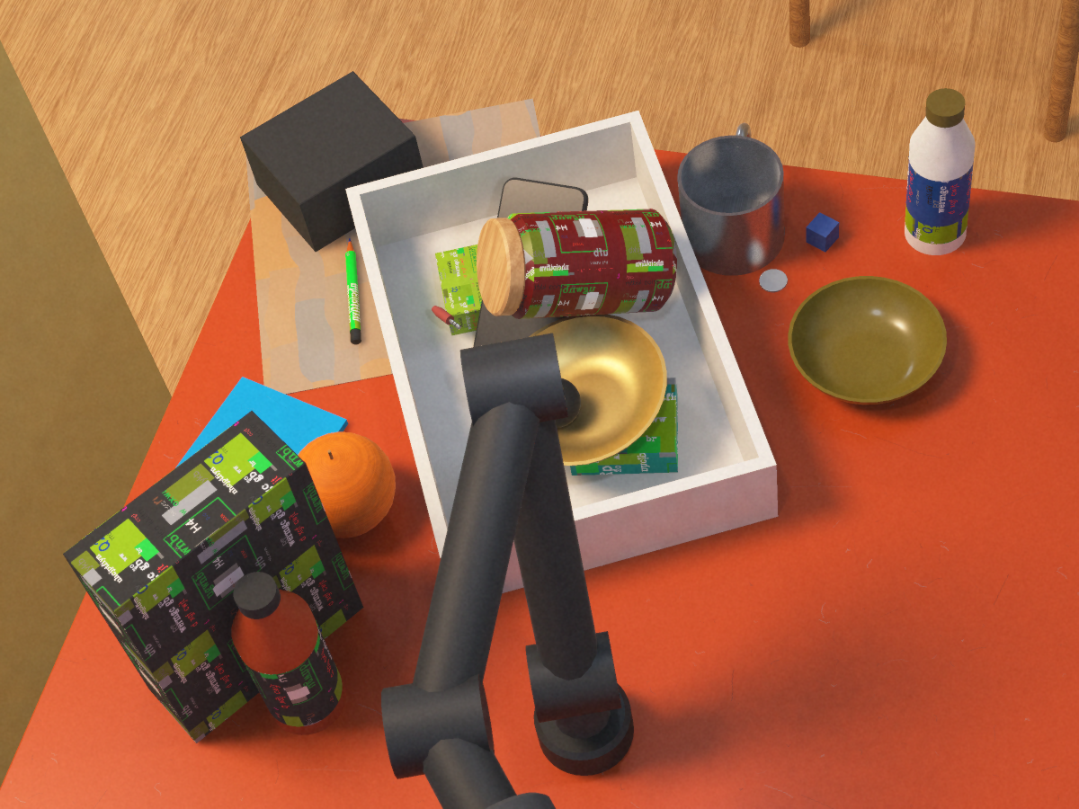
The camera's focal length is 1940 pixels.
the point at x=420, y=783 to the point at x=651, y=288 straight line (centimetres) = 42
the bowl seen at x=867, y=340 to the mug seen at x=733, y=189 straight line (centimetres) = 19
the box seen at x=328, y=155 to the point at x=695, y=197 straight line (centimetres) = 32
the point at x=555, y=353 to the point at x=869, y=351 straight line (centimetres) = 48
